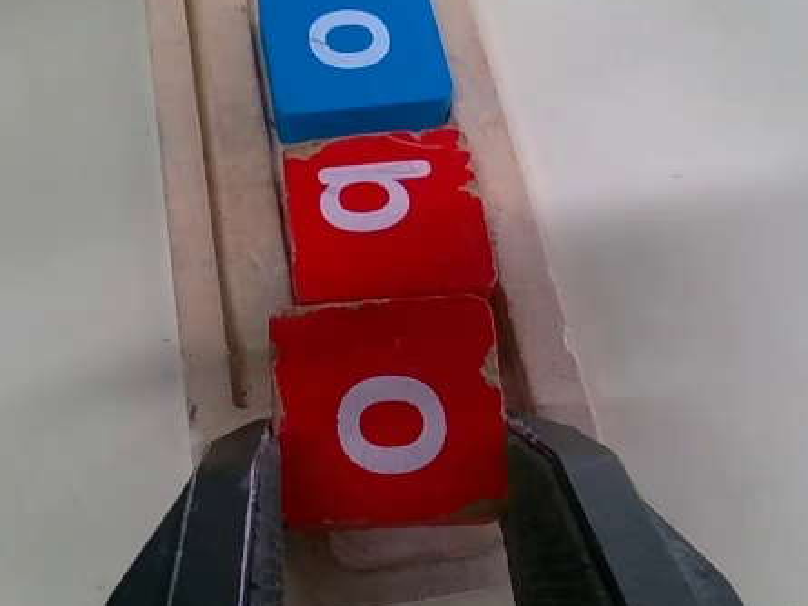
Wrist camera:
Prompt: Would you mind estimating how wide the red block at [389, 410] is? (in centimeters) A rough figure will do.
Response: 3 centimeters

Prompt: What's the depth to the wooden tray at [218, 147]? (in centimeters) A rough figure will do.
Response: 13 centimeters

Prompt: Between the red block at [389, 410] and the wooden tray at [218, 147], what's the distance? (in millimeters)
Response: 63 millimeters

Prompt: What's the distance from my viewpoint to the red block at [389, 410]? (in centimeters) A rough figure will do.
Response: 10 centimeters

